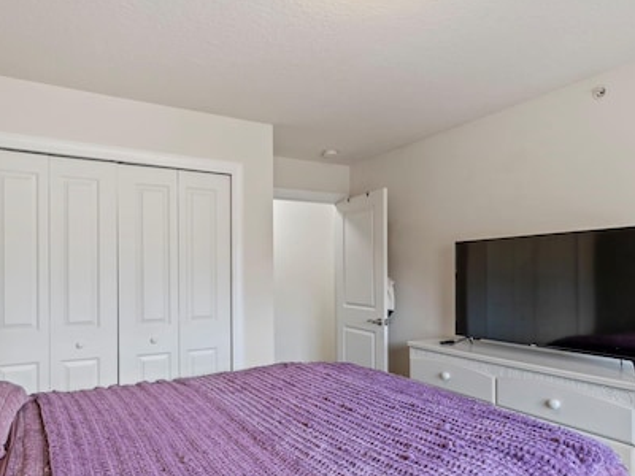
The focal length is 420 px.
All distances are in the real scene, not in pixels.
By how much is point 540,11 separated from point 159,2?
1599mm

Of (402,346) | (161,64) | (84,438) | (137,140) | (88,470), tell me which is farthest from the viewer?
(402,346)

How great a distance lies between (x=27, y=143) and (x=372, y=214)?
249 cm

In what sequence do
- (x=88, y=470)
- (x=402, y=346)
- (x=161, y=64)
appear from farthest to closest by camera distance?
1. (x=402, y=346)
2. (x=161, y=64)
3. (x=88, y=470)

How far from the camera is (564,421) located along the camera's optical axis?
216cm

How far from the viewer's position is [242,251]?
3.00 m

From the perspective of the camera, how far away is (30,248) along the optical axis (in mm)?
2307

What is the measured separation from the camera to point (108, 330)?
2.49m

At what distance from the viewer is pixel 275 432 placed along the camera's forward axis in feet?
4.05

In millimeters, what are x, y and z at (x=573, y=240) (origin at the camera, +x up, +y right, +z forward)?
(-30, 1392, 2430)

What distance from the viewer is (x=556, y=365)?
2.31 meters

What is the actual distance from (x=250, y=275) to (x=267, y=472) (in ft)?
6.94

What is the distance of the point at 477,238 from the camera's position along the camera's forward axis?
3173 mm

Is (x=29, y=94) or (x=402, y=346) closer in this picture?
(x=29, y=94)

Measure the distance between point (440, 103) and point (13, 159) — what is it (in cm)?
262

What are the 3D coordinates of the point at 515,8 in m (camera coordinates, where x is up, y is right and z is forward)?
(0.95, 0.82, 1.94)

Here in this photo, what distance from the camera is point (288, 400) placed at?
1.54 m

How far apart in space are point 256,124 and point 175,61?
965 millimetres

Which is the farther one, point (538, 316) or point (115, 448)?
point (538, 316)

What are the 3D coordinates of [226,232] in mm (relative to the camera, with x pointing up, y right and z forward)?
(27, -661, 2985)

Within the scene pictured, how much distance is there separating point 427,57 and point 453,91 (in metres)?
0.49

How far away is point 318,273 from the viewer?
4.87 metres
